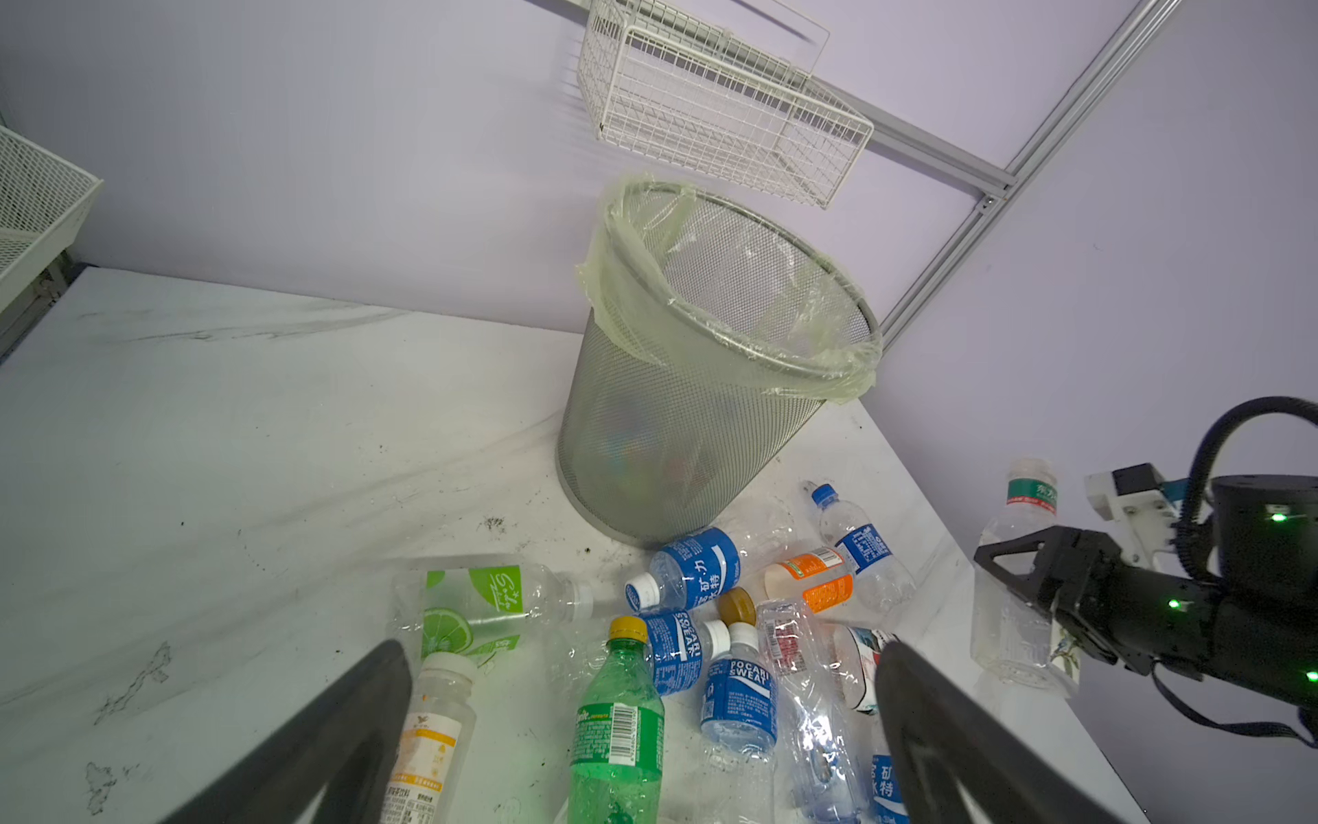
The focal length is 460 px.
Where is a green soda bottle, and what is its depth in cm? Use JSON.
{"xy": [620, 716], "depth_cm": 30.5}
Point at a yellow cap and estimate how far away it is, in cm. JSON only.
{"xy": [629, 627], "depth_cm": 35.9}
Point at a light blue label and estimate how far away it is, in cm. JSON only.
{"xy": [675, 639], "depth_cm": 39.3}
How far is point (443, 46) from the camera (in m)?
0.464
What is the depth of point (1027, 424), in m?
0.710
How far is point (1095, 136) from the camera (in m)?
0.655
